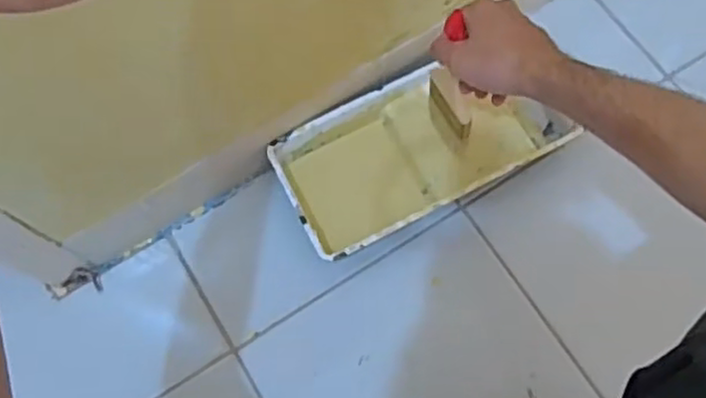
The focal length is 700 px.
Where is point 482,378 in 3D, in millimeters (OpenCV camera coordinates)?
(137, 190, 743)

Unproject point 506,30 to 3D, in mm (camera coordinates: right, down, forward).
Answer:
(122, -134, 559)

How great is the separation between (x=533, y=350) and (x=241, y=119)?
0.392m

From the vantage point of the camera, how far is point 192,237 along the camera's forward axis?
0.813 metres

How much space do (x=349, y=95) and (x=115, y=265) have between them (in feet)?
1.088

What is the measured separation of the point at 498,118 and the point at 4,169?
0.500 metres

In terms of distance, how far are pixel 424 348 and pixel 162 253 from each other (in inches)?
12.49

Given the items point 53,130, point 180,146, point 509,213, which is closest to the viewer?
point 53,130

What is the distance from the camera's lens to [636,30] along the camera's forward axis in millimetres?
868

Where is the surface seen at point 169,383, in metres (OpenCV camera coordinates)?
(-0.199, 0.200, 0.760)

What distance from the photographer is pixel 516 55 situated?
0.533 meters

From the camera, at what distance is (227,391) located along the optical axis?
750 mm

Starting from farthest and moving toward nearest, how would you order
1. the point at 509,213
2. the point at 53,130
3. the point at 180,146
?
the point at 509,213, the point at 180,146, the point at 53,130

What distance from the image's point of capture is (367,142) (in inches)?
32.47

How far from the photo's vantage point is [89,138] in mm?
638

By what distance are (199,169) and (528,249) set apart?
374mm

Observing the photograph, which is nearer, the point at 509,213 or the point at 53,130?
the point at 53,130

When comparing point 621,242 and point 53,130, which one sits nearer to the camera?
point 53,130

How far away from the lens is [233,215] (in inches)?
32.17

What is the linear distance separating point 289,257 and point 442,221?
17.9 centimetres

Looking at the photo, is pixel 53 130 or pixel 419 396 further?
pixel 419 396

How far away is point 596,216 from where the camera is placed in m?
0.778

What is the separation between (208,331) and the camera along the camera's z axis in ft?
2.536
